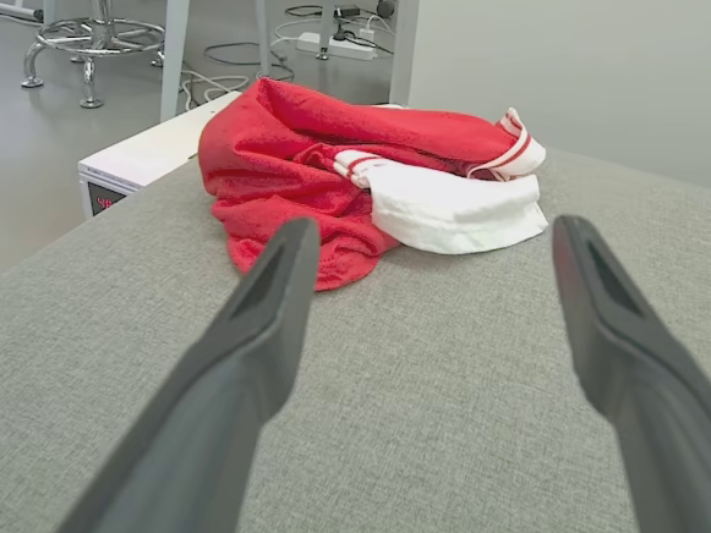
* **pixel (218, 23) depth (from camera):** 191.4 cm
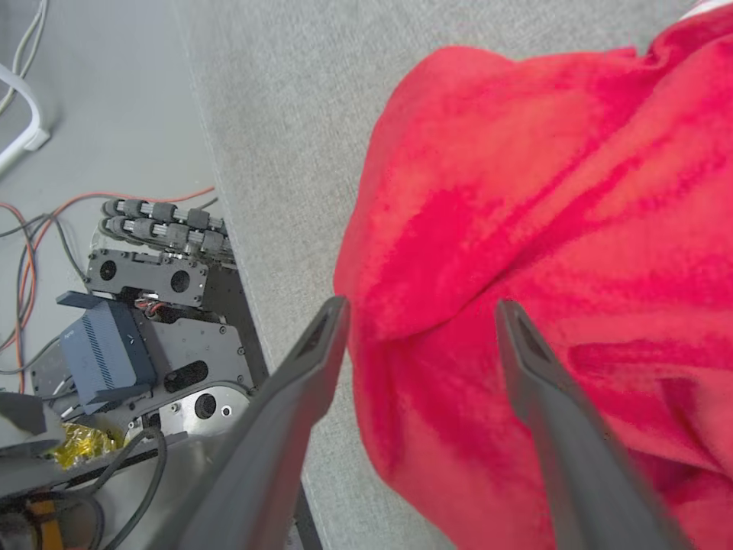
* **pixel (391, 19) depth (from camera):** 15.9 cm
